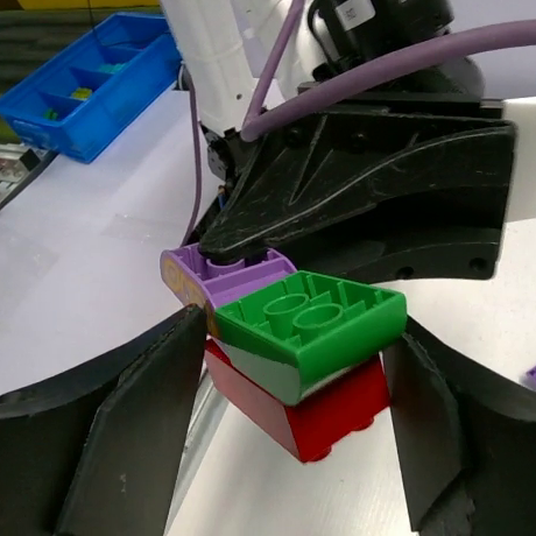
I'd like to know the width of the green brick near (296, 332).
A: 84 mm
B: 142 mm
C: 49 mm
D: 29 mm
Answer:
C
How far off is the studded red block near (343, 408) from whoever took this picture?
A: 125 mm
B: 475 mm
C: 244 mm
D: 924 mm
Answer:
A
